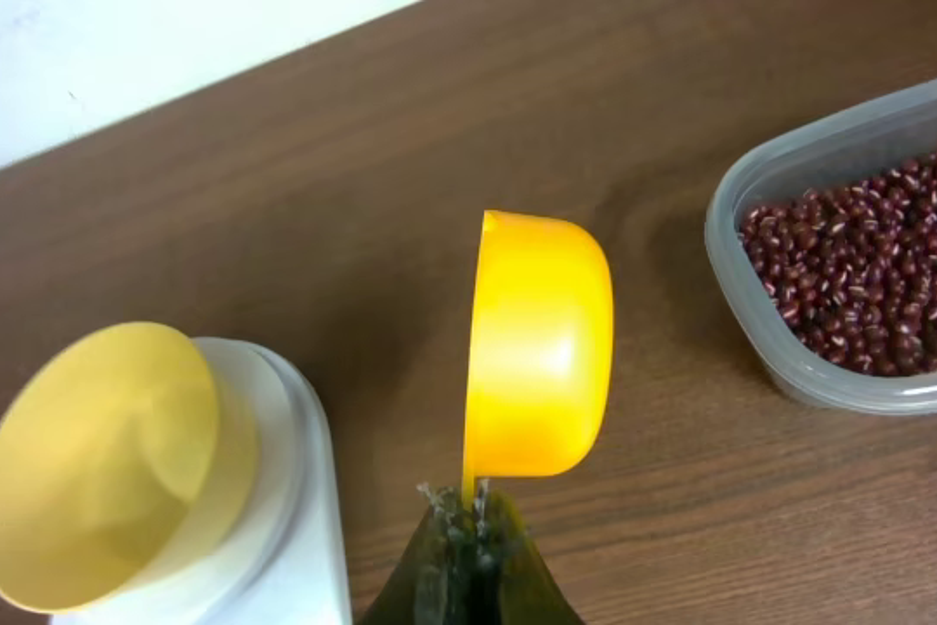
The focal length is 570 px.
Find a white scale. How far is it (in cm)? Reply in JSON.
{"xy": [269, 580], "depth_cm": 25.6}
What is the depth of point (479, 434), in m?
0.098
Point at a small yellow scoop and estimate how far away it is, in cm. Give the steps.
Position in the image: (540, 349)
Edge pixels: (532, 474), (549, 219)
Apparent size = √((549 - 532)² + (474 - 219)²) = 256 px
Actual size ≈ 4.6 cm
Depth = focal length · actual size / apparent size = 570 · 4.6 / 256 = 10.2 cm
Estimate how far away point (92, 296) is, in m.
0.400
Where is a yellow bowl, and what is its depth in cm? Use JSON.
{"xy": [120, 467], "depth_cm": 27.8}
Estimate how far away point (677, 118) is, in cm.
34.1
